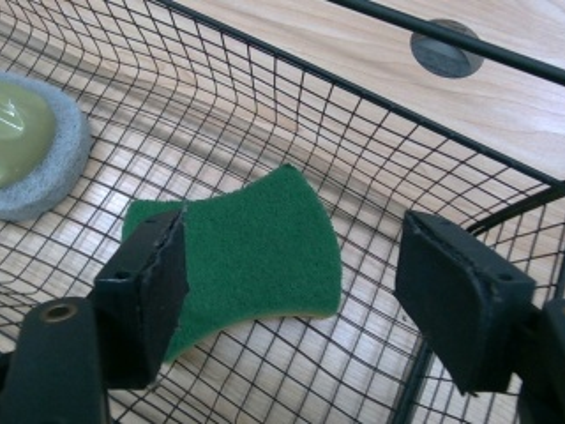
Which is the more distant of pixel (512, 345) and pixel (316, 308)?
pixel (316, 308)
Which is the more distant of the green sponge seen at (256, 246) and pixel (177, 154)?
pixel (177, 154)
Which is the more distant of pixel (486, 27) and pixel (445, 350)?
pixel (486, 27)
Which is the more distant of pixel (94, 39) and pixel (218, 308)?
pixel (94, 39)
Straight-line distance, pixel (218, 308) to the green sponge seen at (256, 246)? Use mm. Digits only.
33
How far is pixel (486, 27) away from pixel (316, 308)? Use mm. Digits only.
234
